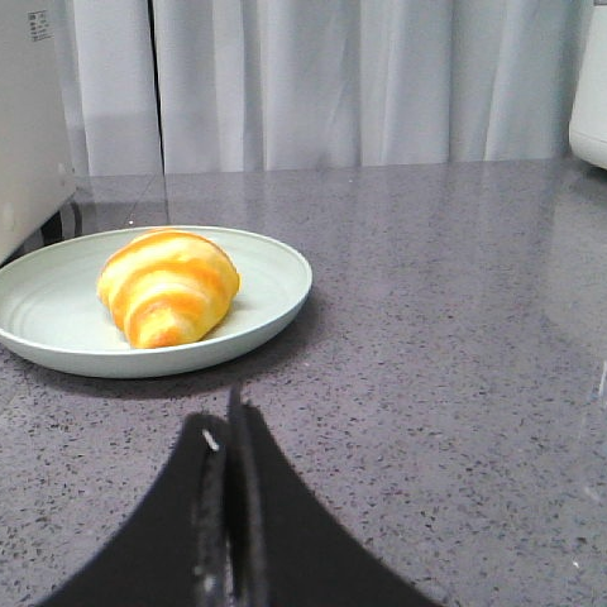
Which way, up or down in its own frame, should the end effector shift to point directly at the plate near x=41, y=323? Down
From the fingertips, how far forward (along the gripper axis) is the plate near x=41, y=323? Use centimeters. 24.4cm
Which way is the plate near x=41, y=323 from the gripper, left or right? Left
